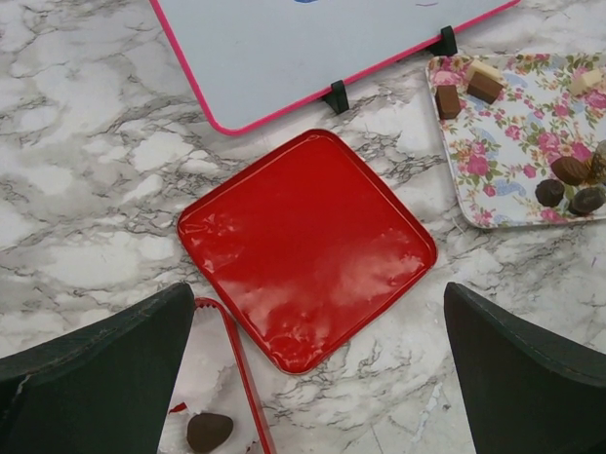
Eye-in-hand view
### If the two vertical halves of the frame changed places, would the floral tray seen at 507,136 be found to the right of the centre line?
no

### Which vertical edge of the frame is not the closest one to the floral tray seen at 507,136, right or left?
left

